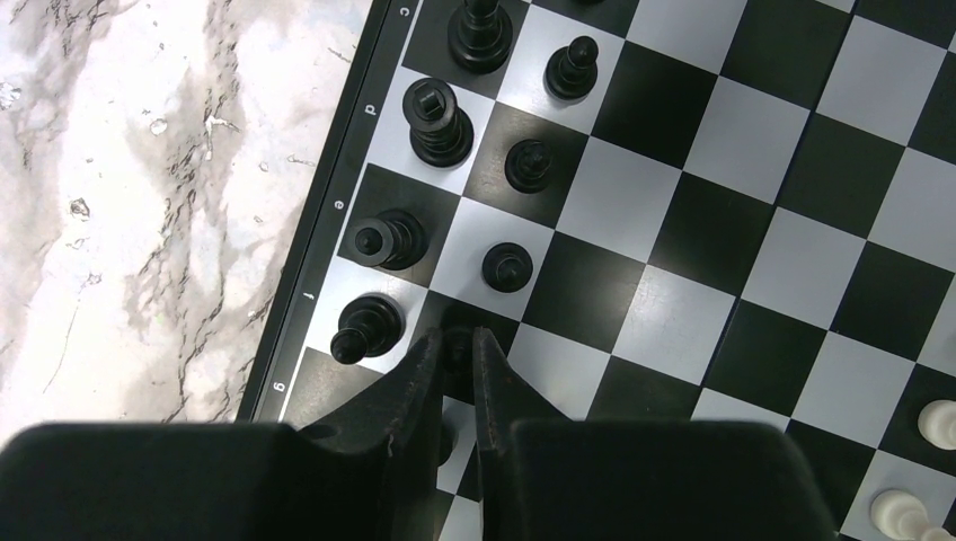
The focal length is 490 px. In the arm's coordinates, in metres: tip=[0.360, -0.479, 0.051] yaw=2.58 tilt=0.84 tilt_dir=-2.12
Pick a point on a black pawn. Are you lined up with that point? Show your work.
Black pawn: pixel (572, 64)
Going straight down, the gripper lands at: (460, 333)
Error right in the image ~ 0.032 m
Error up in the image ~ 0.079 m
Image right, in the arm's axes = (cos(yaw), sin(yaw)) = (cos(2.58), sin(2.58)) = (-0.846, 0.533)
Image up, in the arm's axes = (-sin(yaw), cos(yaw)) = (-0.533, -0.846)
Move = error right * image right + error up * image up = 0.032 * (-0.846, 0.533) + 0.079 * (-0.533, -0.846) = (-0.069, -0.050) m
Goal = tip + move = (0.360, -0.479) + (-0.069, -0.050) = (0.291, -0.529) m
Distance to move = sqrt((-0.069)**2 + (-0.050)**2) = 0.085 m
Lined up (within 0.02 m)? 0.085 >= 0.02, so no
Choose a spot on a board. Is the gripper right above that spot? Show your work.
Board: pixel (735, 231)
Going straight down, the gripper lands at: (460, 333)
Error right in the image ~ 0.088 m
Error up in the image ~ 0.033 m
Image right, in the arm's axes = (cos(yaw), sin(yaw)) = (cos(2.58), sin(2.58)) = (-0.846, 0.533)
Image up, in the arm's axes = (-sin(yaw), cos(yaw)) = (-0.533, -0.846)
Move = error right * image right + error up * image up = 0.088 * (-0.846, 0.533) + 0.033 * (-0.533, -0.846) = (-0.092, 0.019) m
Goal = tip + move = (0.360, -0.479) + (-0.092, 0.019) = (0.268, -0.460) m
Distance to move = sqrt((-0.092)**2 + 0.019**2) = 0.094 m
Lined up (within 0.02 m)? 0.094 >= 0.02, so no
